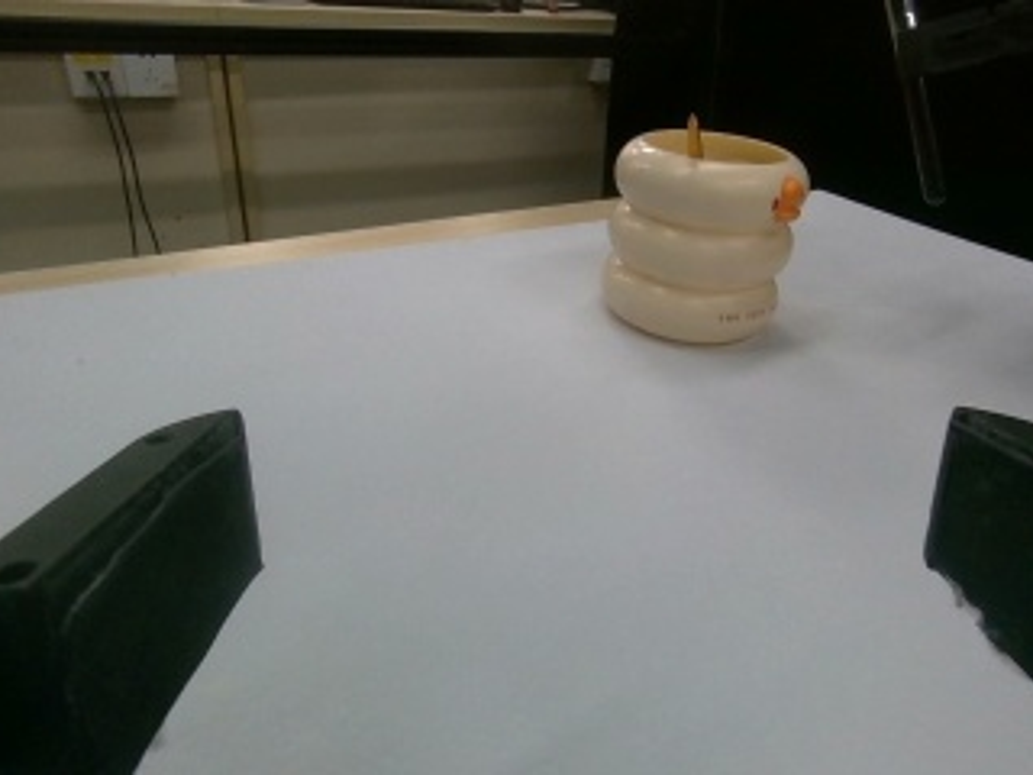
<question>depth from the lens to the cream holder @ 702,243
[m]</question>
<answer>about 0.357 m</answer>
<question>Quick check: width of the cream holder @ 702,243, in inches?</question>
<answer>about 3.8 in</answer>
